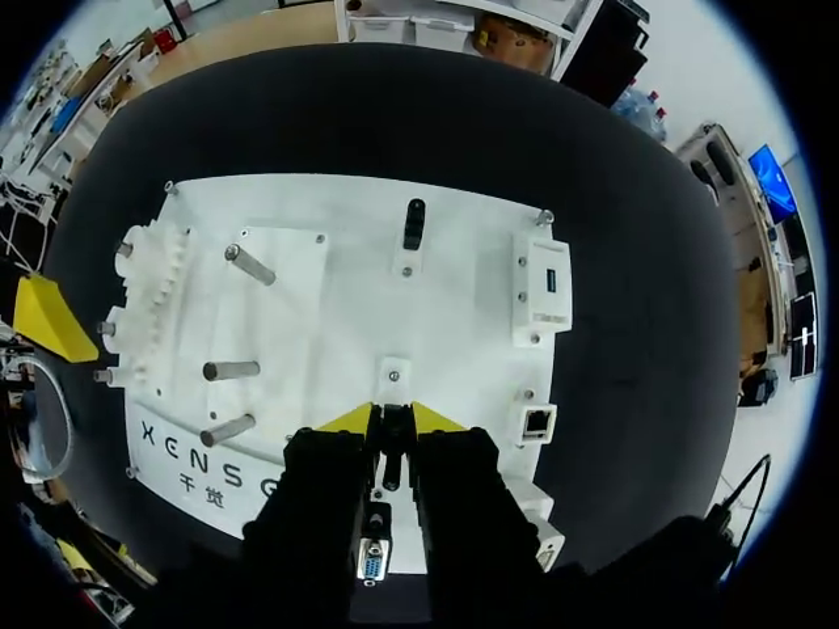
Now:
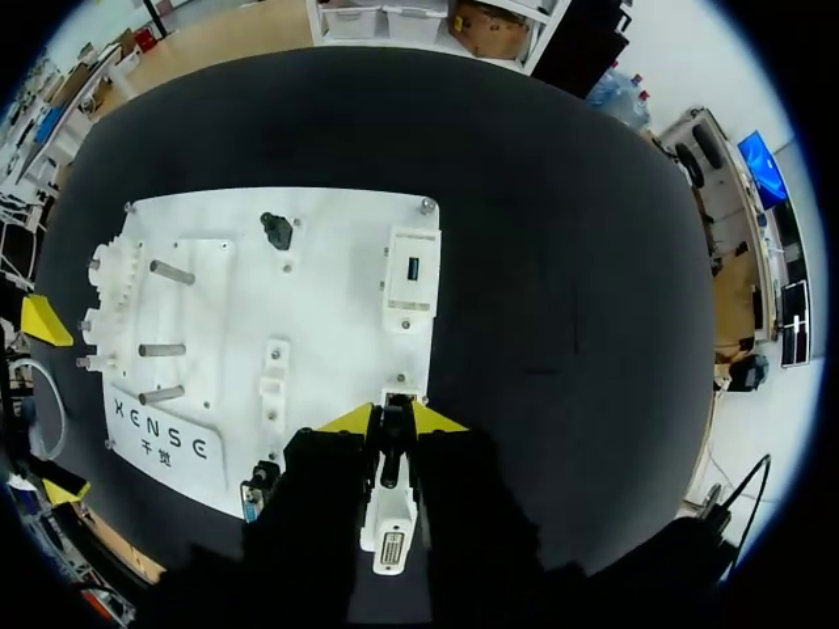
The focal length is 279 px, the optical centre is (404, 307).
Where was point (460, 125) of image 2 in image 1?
[549, 140]
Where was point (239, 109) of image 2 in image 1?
[309, 93]
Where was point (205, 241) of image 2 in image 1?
[290, 232]
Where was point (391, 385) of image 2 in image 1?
[523, 403]
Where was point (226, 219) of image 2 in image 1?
[313, 209]
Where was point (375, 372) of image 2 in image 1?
[504, 390]
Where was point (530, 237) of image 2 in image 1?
[616, 255]
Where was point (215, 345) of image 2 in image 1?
[304, 362]
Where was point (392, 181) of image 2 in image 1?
[502, 189]
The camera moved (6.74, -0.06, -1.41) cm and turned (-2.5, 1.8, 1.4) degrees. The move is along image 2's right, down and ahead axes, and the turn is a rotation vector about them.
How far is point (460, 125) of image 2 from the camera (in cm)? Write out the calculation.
Same point in image 1: (549, 140)
Lens distortion: too large to triangulate
Estimated depth ≈ 19.2 cm
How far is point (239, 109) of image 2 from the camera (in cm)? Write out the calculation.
Same point in image 1: (309, 93)
Lens distortion: too large to triangulate
Estimated depth ≈ 18.2 cm
